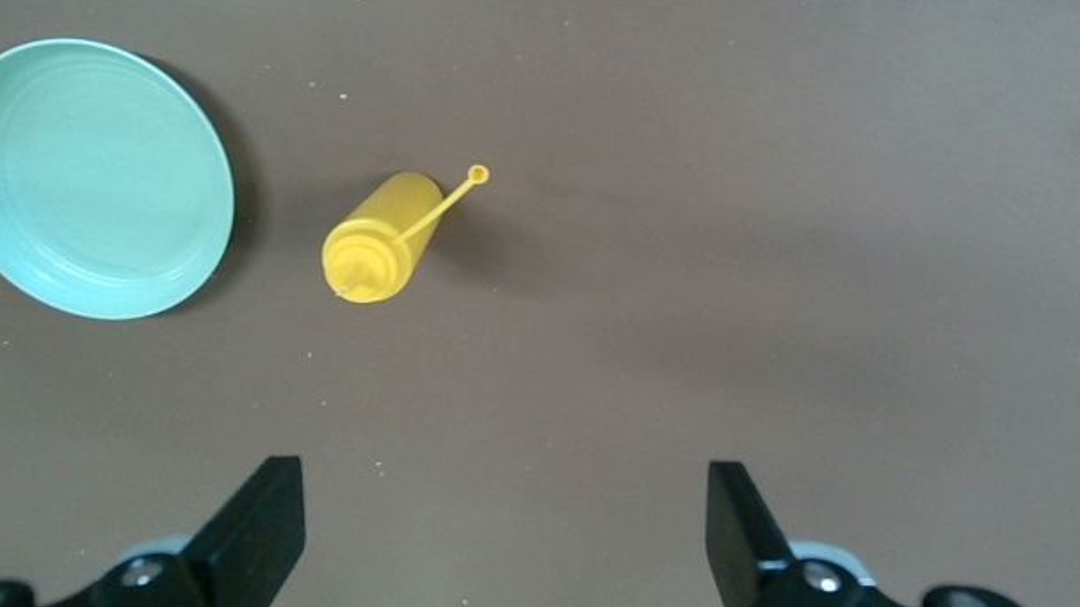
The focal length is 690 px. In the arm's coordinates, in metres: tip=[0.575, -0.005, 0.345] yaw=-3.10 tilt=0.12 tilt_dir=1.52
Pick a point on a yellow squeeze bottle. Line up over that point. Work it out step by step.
Yellow squeeze bottle: pixel (372, 250)
Where the gripper would land: (543, 198)
Error right in the picture ~ -0.086 m
Error up in the picture ~ 0.002 m
Picture right, in the arm's axes = (cos(yaw), sin(yaw)) = (cos(-3.10), sin(-3.10)) = (-0.999, -0.042)
Picture up, in the arm's axes = (-sin(yaw), cos(yaw)) = (0.042, -0.999)
Move = error right * picture right + error up * picture up = -0.086 * (-0.999, -0.042) + 0.002 * (0.042, -0.999) = (0.086, 0.002) m
Target = tip + move = (0.575, -0.005) + (0.086, 0.002) = (0.661, -0.003) m
Distance to move = sqrt(0.086**2 + 0.002**2) = 0.086 m
Lined up before the move (within 0.02 m)? 0.086 >= 0.02, so no
